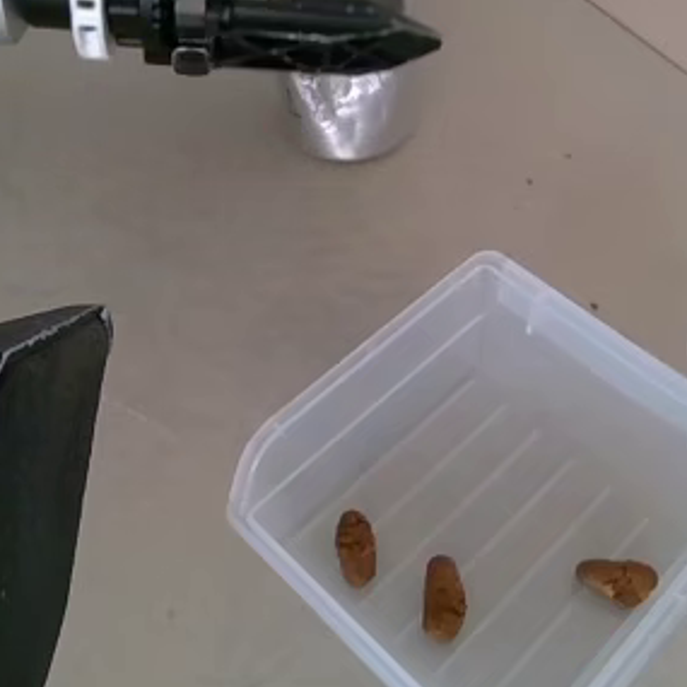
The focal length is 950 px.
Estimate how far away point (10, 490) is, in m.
0.07
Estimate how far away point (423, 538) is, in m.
0.27
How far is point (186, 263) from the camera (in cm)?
32.8
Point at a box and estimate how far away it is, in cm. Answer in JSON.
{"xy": [502, 435], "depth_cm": 28.7}
